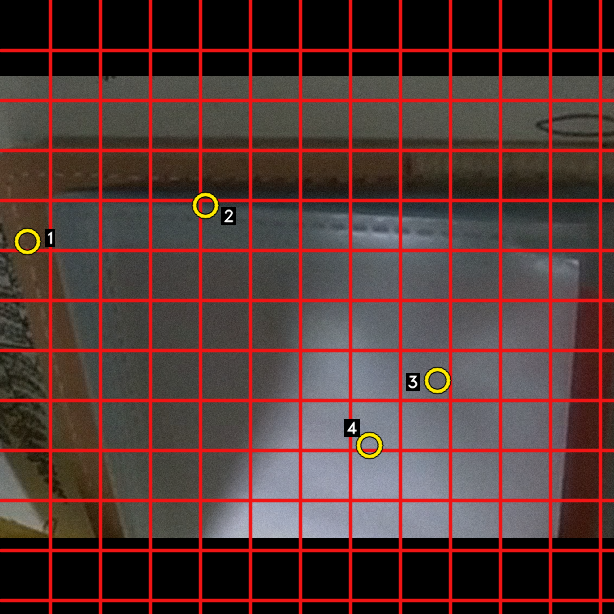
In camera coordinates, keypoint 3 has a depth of 81mm.
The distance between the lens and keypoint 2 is 88mm.
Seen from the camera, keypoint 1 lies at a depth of 121mm.
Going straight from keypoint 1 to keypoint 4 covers 62mm.
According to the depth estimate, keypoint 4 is 88mm from the camera.
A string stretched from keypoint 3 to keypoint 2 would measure 30mm.
